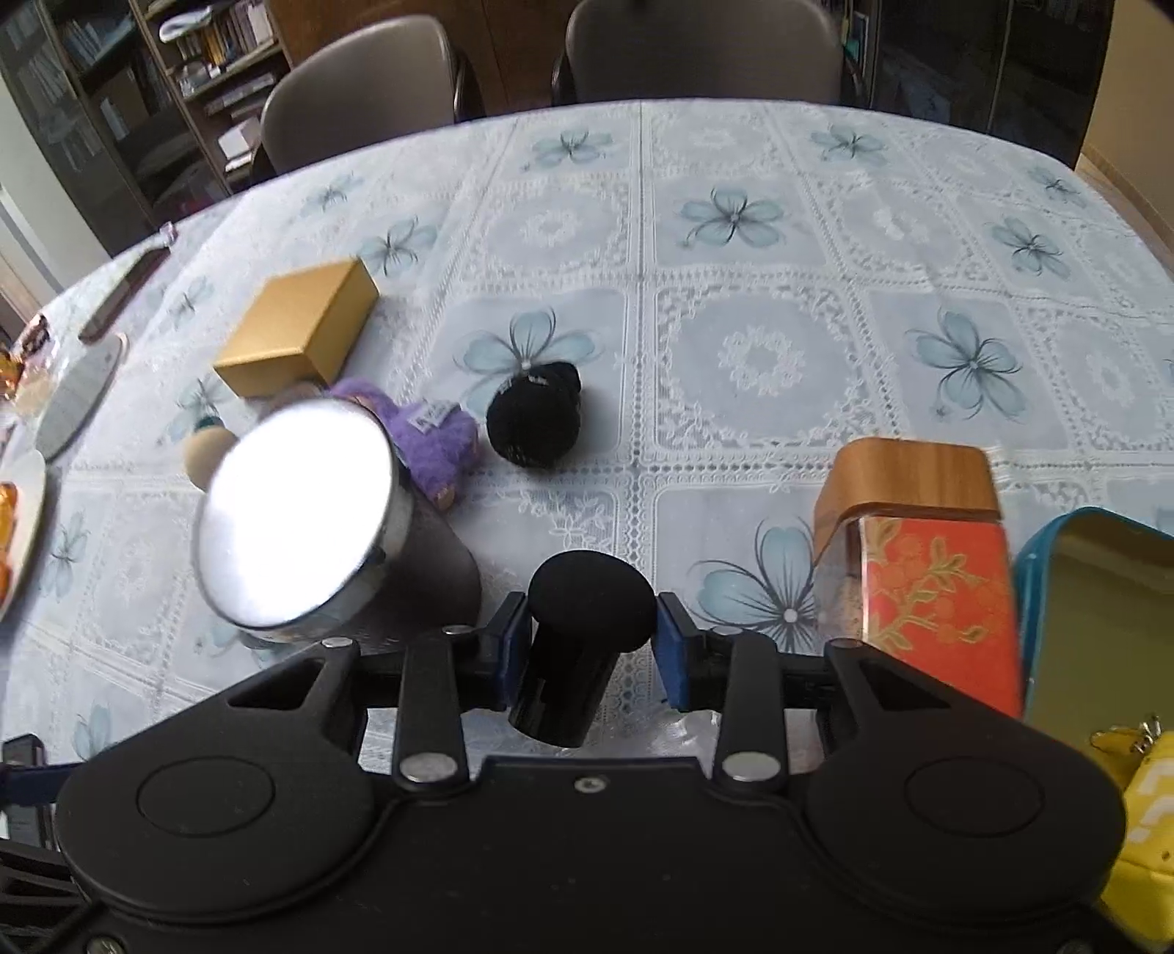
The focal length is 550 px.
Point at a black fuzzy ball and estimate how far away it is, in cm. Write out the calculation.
Position in the image: (532, 419)
Edges: (533, 368), (533, 467)
Size in pixels = 467 - 368 = 99 px
Actual size ≈ 4.4 cm
Depth = focal length · actual size / size in pixels = 550 · 4.4 / 99 = 24.4 cm
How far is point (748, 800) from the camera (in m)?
0.05
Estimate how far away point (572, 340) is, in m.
0.29
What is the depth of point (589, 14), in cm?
70.3
